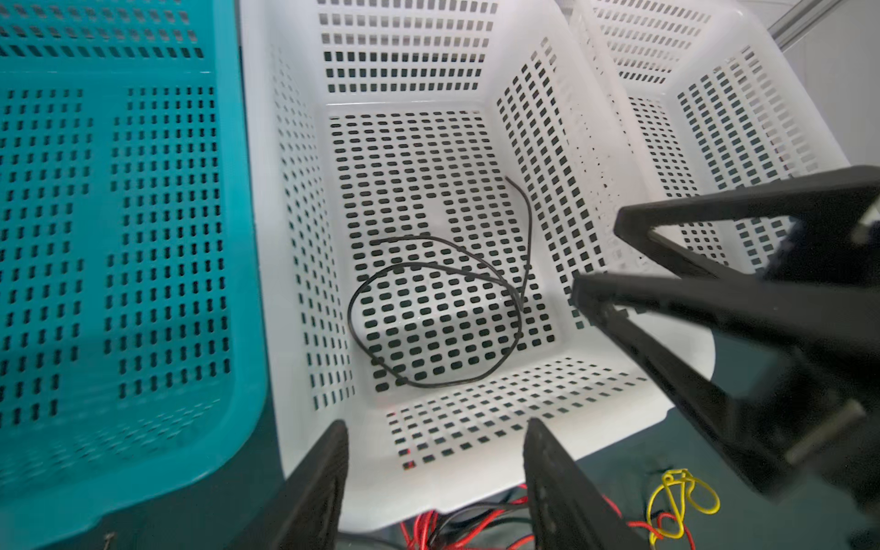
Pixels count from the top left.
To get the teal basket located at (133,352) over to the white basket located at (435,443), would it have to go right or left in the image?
right
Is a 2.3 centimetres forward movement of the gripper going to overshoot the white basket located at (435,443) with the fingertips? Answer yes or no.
no
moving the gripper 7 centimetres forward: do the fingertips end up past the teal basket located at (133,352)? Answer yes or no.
no
